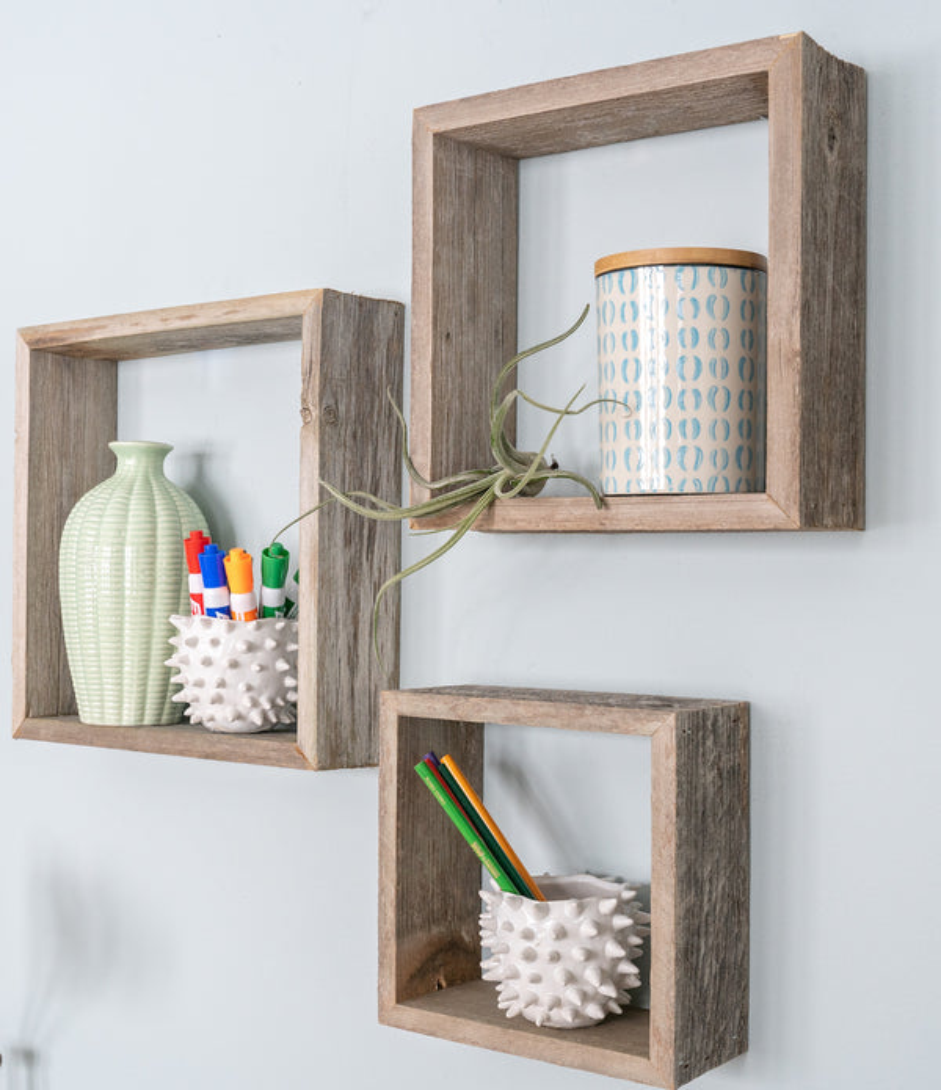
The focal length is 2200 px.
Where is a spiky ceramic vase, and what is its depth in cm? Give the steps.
Position in the image: (563, 949)
Edges: (482, 968), (648, 930)
Size in the image = √((648 − 482)² + (968 − 930)²) = 170 px
Physical size ≈ 10.5 cm
Depth = focal length × physical size / size in the image = 2200 × 10.5 / 170 = 135.9 cm
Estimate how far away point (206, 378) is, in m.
1.68
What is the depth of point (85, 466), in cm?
172.1
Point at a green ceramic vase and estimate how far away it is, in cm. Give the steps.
Position in the image: (126, 590)
Edges: (116, 725), (138, 443)
Size in the image = √((138 − 116)² + (725 − 443)²) = 283 px
Physical size ≈ 20.7 cm
Depth = focal length × physical size / size in the image = 2200 × 20.7 / 283 = 160.9 cm
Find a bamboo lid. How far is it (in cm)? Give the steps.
Position in the image: (681, 257)
Edges: (595, 262), (766, 257)
Size in the image = √((766 − 595)² + (262 − 257)²) = 171 px
Physical size ≈ 10.3 cm
Depth = focal length × physical size / size in the image = 2200 × 10.3 / 171 = 132.5 cm
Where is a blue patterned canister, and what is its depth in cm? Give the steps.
Position in the image: (683, 370)
Edges: (679, 251), (683, 490)
Size in the image = √((683 − 679)² + (490 − 251)²) = 239 px
Physical size ≈ 14.4 cm
Depth = focal length × physical size / size in the image = 2200 × 14.4 / 239 = 132.6 cm
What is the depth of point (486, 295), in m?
1.47
